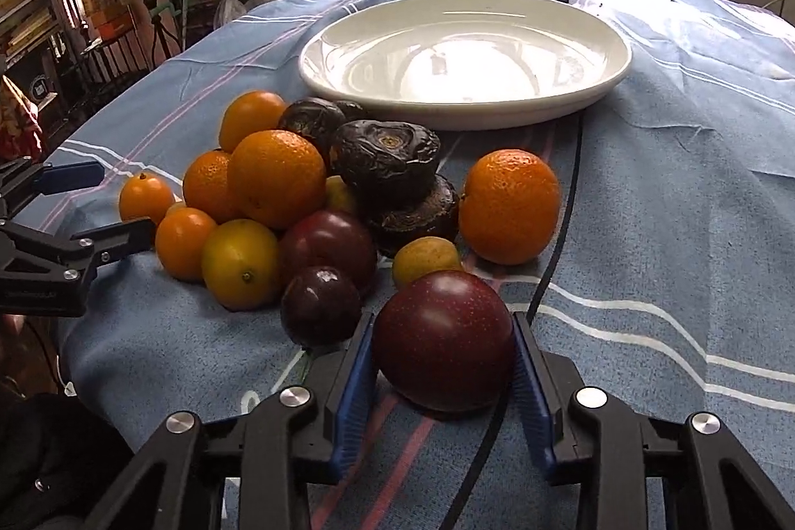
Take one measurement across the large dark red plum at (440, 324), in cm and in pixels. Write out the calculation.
Actual size ≈ 4.3 cm
Edges: (436, 271), (448, 414)
Size in the image = sqrt((448 - 436)^2 + (414 - 271)^2) = 144 px
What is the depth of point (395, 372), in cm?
10.7
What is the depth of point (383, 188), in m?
0.15
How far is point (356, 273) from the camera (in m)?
0.14
